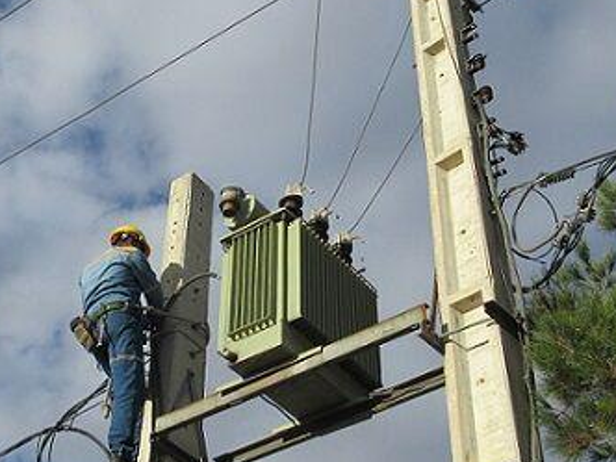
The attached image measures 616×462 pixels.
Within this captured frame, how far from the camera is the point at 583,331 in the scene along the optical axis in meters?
6.15

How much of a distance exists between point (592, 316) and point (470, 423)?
1.53 metres

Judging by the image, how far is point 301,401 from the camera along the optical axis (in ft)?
20.0

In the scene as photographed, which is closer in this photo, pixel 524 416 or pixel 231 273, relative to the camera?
pixel 524 416

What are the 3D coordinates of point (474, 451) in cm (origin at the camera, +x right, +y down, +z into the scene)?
(72, 96, 485)

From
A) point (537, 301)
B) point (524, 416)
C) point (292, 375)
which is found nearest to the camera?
point (524, 416)

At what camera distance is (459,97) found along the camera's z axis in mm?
6094

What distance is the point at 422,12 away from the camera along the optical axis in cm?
670

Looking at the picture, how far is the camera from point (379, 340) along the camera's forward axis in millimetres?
5639

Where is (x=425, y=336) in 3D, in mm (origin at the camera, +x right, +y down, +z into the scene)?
(568, 514, 5442)

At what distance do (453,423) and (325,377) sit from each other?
111 cm

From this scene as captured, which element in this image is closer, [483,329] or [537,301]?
[483,329]

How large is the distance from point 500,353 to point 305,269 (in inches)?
56.2

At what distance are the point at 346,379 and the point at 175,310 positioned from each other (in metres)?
1.46

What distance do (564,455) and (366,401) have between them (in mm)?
1260

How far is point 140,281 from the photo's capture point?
22.5 ft

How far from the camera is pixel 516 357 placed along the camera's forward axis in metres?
5.16

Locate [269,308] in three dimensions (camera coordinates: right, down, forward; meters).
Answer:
(-0.21, 0.42, 6.03)

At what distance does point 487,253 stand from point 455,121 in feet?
3.08

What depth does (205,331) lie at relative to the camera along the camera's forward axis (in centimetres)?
705

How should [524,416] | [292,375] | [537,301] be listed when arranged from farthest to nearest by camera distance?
[537,301] > [292,375] > [524,416]

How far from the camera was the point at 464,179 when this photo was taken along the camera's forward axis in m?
5.76

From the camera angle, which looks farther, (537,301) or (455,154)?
(537,301)
